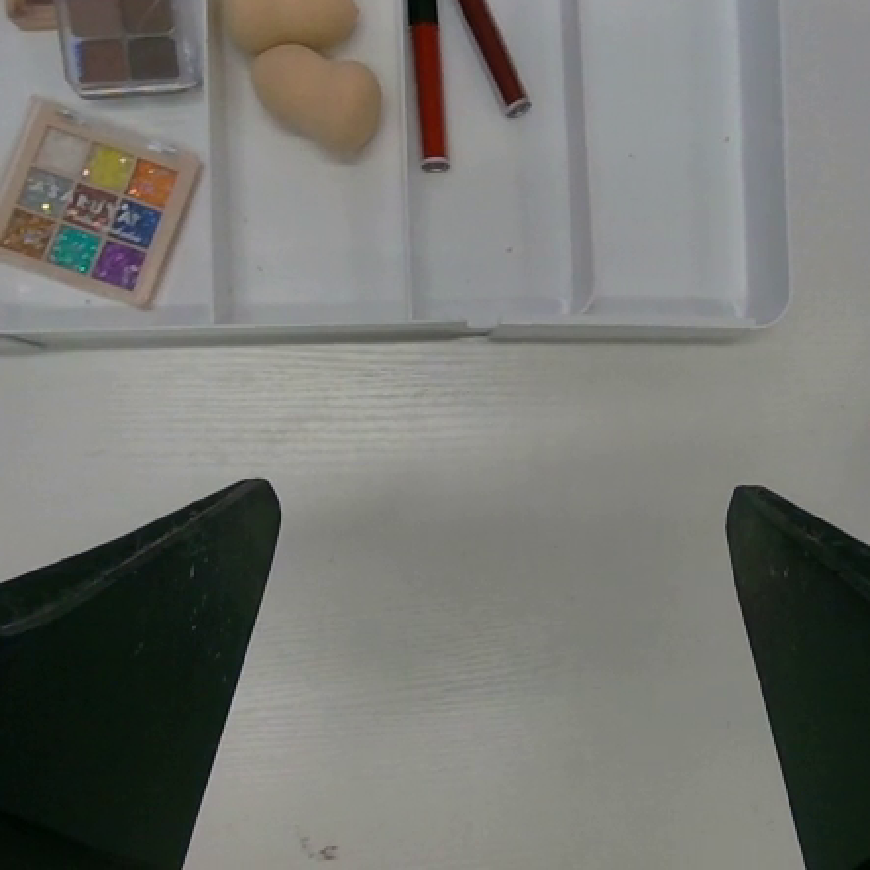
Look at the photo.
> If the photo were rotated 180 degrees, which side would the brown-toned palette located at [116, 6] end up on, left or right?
right
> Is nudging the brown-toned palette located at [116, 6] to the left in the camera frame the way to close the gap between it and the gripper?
no
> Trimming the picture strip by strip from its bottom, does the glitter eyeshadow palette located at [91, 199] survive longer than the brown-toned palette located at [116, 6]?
no
